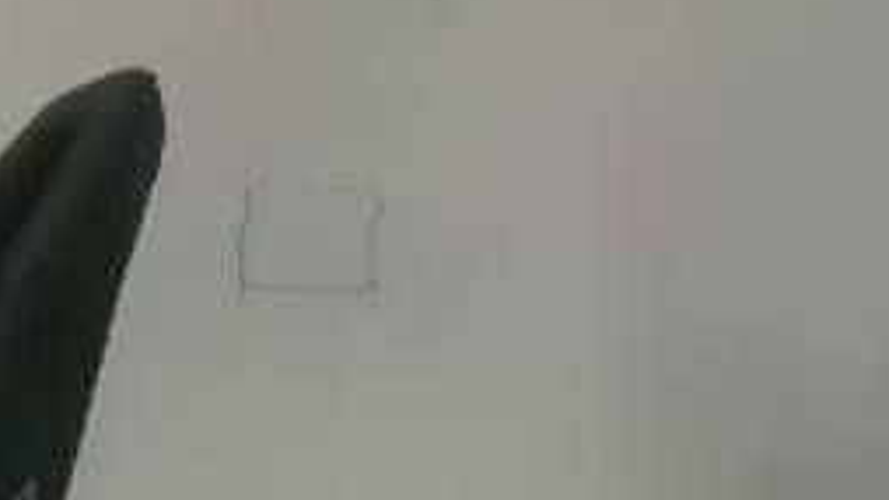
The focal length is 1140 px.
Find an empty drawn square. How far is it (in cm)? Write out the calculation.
Position in the image: (309, 239)
Edge pixels: (239, 239), (372, 239)
Span in pixels = 372 − 239 = 133 px
Real span ≈ 4.7 cm
Distance = focal length × real span / span in pixels = 1140 × 4.7 / 133 = 40.3 cm
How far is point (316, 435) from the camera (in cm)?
34.9
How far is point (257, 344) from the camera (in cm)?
37.2
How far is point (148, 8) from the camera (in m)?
0.49
